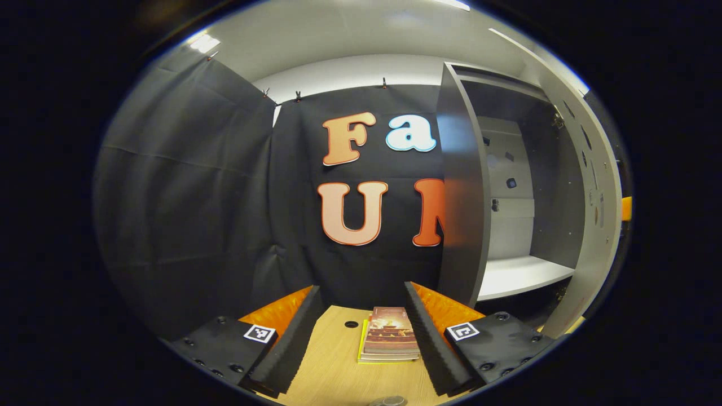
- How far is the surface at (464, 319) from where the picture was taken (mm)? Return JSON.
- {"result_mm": 73}
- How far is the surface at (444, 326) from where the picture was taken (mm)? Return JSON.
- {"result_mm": 71}
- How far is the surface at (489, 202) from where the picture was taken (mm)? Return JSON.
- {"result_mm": 259}
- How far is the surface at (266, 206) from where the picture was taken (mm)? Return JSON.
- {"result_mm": 810}
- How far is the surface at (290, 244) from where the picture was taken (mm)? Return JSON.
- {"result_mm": 823}
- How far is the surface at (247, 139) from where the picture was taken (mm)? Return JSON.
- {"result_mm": 696}
